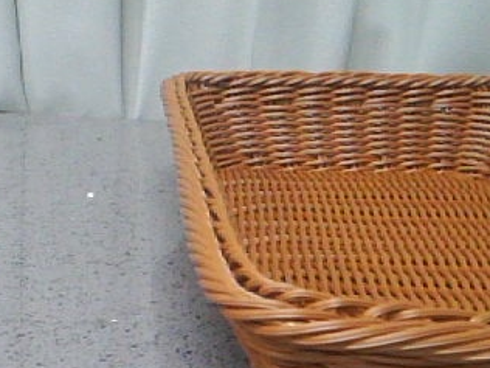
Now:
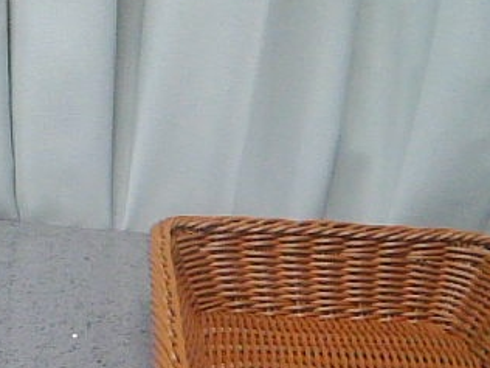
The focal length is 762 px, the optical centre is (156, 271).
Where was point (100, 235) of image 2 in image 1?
[112, 122]
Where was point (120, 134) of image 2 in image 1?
[128, 14]
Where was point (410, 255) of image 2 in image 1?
[434, 103]
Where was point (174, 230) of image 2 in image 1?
[188, 84]
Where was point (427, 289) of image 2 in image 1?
[453, 138]
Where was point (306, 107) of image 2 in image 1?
out of view
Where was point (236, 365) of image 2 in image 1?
[258, 208]
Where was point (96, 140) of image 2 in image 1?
[104, 20]
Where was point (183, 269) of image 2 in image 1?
[200, 124]
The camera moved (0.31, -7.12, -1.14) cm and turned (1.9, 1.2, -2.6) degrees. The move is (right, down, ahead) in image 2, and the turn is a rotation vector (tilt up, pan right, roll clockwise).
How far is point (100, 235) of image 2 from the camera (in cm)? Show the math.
Same point in image 1: (112, 122)
Lens distortion: small
Without the rotation = (112, 122) rotated by (-1.9, -1.2, 2.6) degrees = (102, 146)
Parallax in y = 146 − 235 = -89 px
Pixels from centre = 146 − 271 = -125 px
Depth = (focal length × move down − pixels from centre × move ahead) / parallax = (762 × (-7.12) − (-125) × (-1.14)) / (-89) = (-5425.44 − 142.5) / (-89) = -5567.94 / (-89) = 62.6 cm
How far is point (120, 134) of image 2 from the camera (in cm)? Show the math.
Same point in image 1: (128, 14)
Lens distortion: small
Without the rotation = (128, 14) rotated by (-1.9, -1.2, 2.6) degrees = (123, 40)
Parallax in y = 40 − 134 = -94 px
Pixels from centre = 40 − 271 = -231 px
Depth = (focal length × move down − pixels from centre × move ahead) / parallax = (762 × (-7.12) − (-231) × (-1.14)) / (-94) = (-5425.44 − 263.34) / (-94) = -5688.78 / (-94) = 60.5 cm
